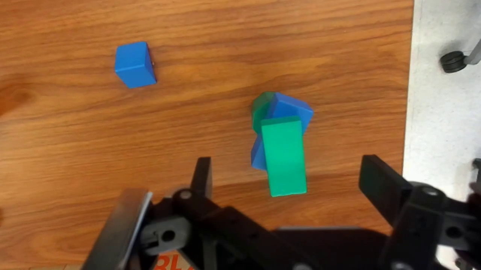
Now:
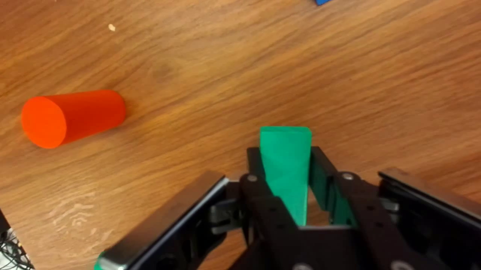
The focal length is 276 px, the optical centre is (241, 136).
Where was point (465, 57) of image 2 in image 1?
[204, 136]
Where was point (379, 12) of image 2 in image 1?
[163, 98]
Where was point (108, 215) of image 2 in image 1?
out of view
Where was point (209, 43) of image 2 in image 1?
[56, 85]
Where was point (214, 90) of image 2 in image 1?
[57, 115]
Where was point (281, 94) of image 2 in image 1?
[102, 129]
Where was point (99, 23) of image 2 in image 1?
out of view
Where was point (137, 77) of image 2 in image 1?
[0, 91]
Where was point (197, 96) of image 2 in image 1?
[45, 116]
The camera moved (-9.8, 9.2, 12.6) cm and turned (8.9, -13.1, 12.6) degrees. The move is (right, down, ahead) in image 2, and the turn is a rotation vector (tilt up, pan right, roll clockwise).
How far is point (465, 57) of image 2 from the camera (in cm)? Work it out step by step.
Same point in image 1: (204, 136)
Lens distortion: small
Without the rotation = (204, 136) rotated by (-8.9, 13.1, -12.6) degrees = (273, 180)
Disparity in x = 273 - 465 = -192 px
Pixels from centre = 273 - 241 = 32 px
Depth = (focal length × move right - pixels from centre × move ahead) / disparity = (276 × (-9.8) - 32 × 12.6) / (-192) = (-2704.8 - 403.2) / (-192) = -3108 / (-192) = 16.2 cm
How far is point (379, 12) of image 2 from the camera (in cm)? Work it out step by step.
Same point in image 1: (163, 98)
Lens distortion: small
Without the rotation = (163, 98) rotated by (-8.9, 13.1, -12.6) degrees = (226, 152)
Disparity in x = 226 - 379 = -153 px
Pixels from centre = 226 - 241 = -15 px
Depth = (focal length × move right - pixels from centre × move ahead) / disparity = (276 × (-9.8) - (-15) × 12.6) / (-153) = (-2704.8 - (-189)) / (-153) = -2515.8 / (-153) = 16.4 cm
